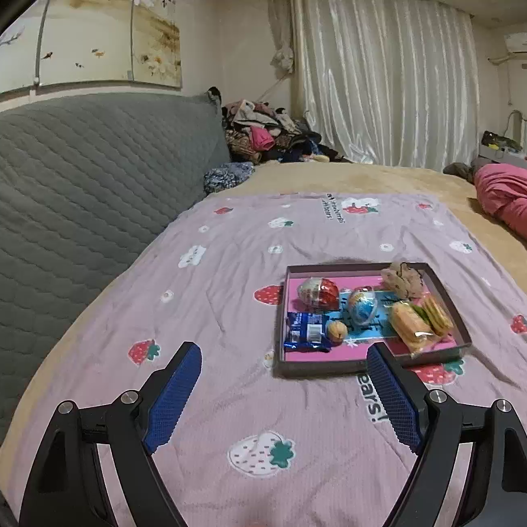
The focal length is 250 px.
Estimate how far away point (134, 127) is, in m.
0.67
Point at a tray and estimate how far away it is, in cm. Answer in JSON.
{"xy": [345, 359], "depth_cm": 35.4}
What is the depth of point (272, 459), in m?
0.23
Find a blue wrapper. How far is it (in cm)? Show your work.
Location: (307, 328)
Edge pixels: (287, 331), (326, 332)
Apparent size = sqrt((326 - 287)^2 + (332 - 331)^2) = 39 px
Physical size: about 5.8 cm
Depth = focal length * physical size / apparent size = 250 * 5.8 / 39 = 37.2 cm
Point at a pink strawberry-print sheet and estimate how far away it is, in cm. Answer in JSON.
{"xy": [347, 469], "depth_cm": 21.6}
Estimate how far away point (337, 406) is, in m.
0.29
